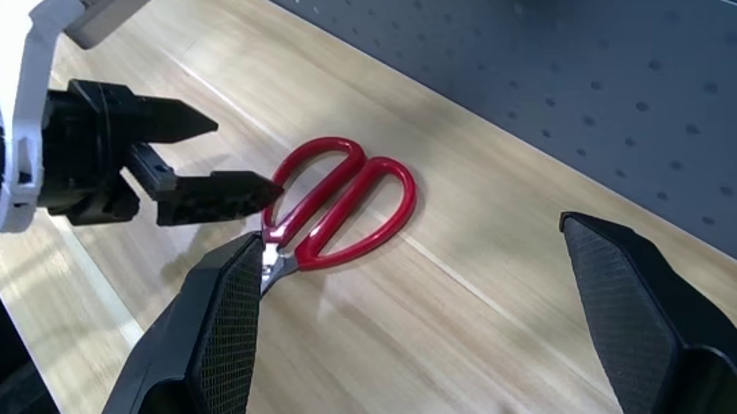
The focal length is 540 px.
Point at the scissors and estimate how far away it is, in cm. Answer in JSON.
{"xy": [357, 173], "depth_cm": 31.3}
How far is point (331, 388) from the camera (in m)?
0.252
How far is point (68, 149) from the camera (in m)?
0.220
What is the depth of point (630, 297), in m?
0.095
